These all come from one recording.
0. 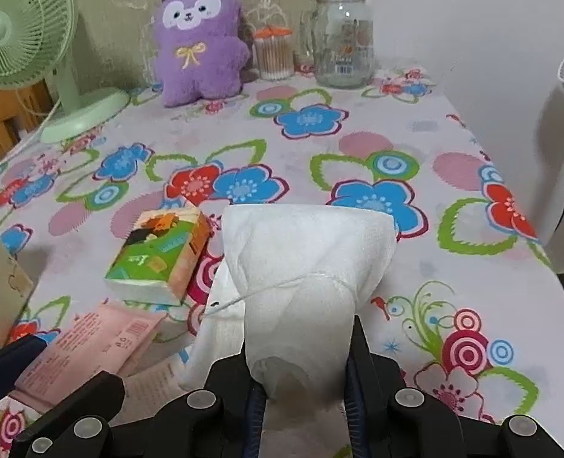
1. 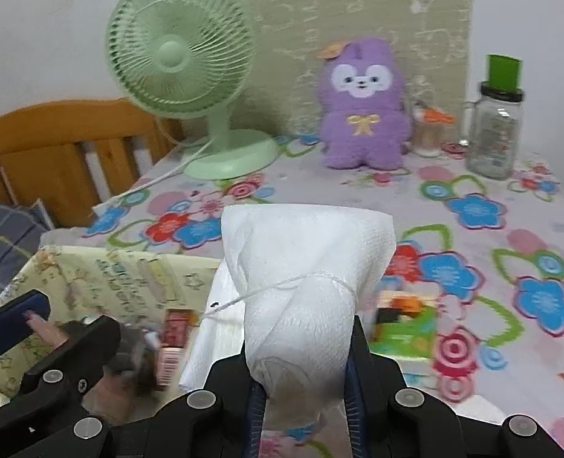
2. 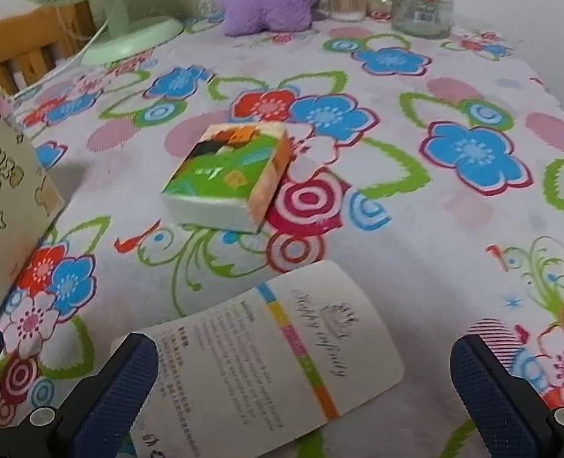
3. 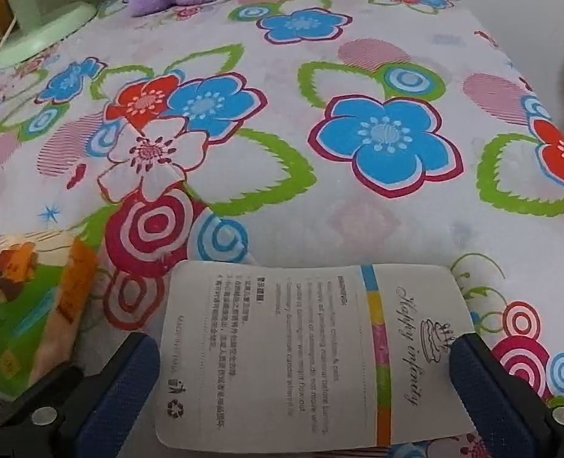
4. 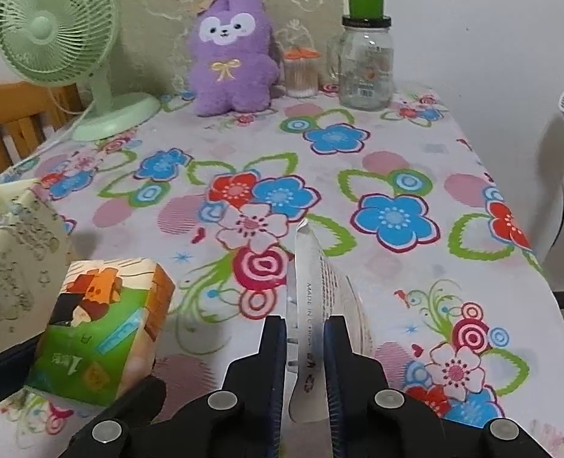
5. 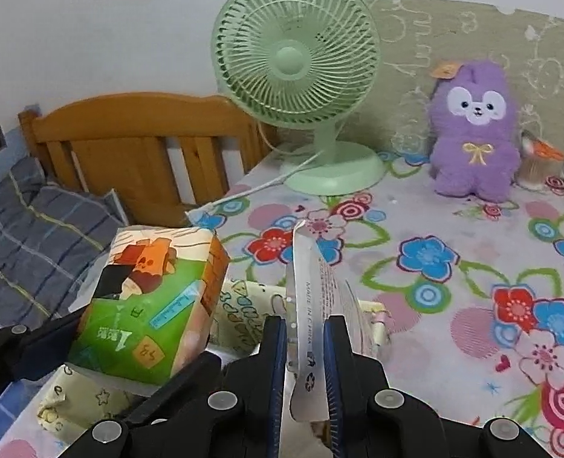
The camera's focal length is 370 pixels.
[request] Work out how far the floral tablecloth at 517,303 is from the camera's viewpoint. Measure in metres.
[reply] Looks like 0.330 m.
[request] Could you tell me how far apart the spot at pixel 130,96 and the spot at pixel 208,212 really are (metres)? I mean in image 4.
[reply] ~0.430 m
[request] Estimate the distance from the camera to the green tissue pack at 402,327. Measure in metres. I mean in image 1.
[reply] It's about 0.278 m away.
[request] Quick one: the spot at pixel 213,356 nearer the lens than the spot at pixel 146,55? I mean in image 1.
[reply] Yes
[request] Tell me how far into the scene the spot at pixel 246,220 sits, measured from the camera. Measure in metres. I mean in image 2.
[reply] Roughly 0.188 m.
